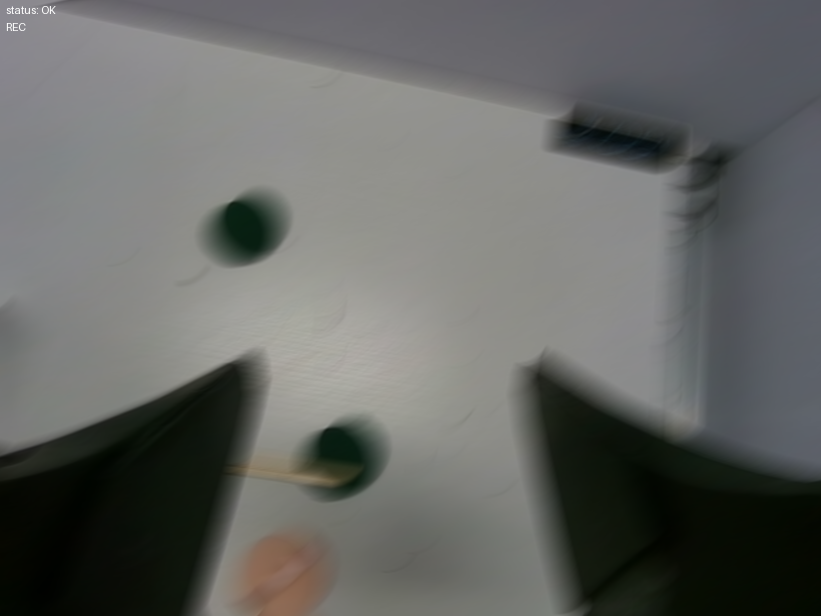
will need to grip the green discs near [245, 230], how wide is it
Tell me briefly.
Roughly 5.3 centimeters.
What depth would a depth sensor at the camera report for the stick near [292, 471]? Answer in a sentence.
That's 36.3 centimeters.
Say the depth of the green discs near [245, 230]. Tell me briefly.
About 40.4 centimeters from the camera.
